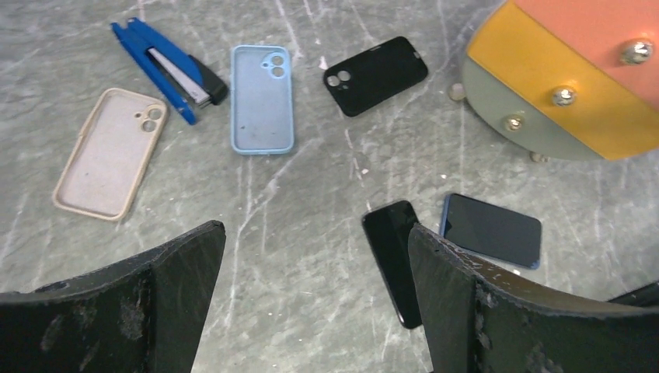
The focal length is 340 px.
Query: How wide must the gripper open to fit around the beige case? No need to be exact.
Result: 8 cm
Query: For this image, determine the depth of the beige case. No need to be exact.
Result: 38 cm
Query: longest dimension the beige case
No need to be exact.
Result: 15 cm
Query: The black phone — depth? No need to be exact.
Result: 41 cm
